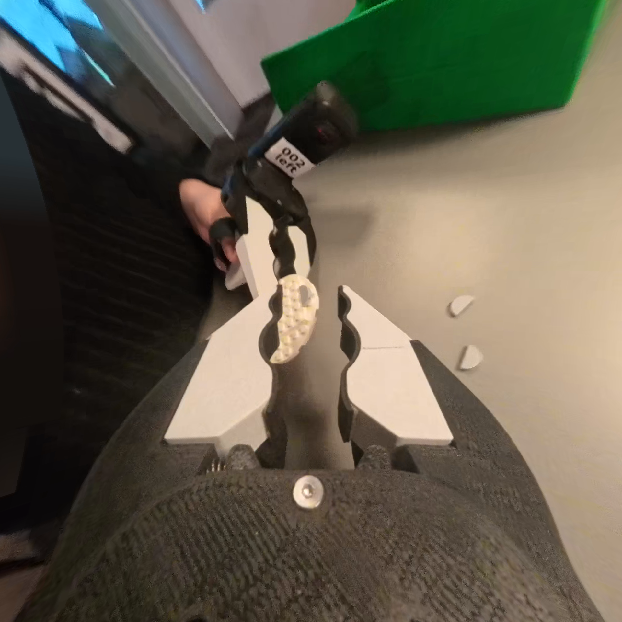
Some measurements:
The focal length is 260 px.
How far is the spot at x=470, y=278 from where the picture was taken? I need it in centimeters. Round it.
18 cm

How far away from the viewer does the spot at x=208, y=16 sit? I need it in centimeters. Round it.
215 cm

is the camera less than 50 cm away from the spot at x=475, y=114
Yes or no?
yes

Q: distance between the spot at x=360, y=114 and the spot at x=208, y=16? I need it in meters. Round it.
3.03 m

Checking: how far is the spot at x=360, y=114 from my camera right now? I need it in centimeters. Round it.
28 cm

